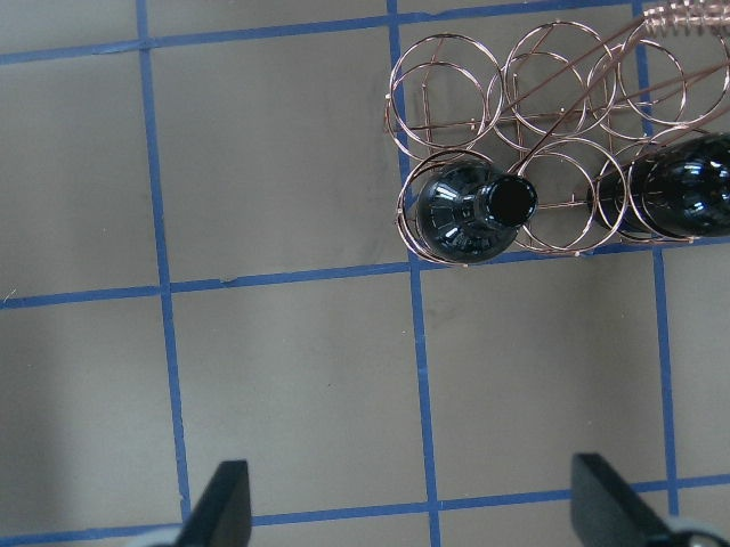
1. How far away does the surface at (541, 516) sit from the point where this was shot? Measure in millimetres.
521 millimetres
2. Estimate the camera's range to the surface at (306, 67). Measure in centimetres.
50.8 centimetres
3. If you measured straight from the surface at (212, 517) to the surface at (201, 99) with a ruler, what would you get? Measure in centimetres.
47.1 centimetres
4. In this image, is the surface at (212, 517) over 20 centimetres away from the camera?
no
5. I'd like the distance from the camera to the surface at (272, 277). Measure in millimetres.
515 millimetres
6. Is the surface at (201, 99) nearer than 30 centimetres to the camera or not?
no
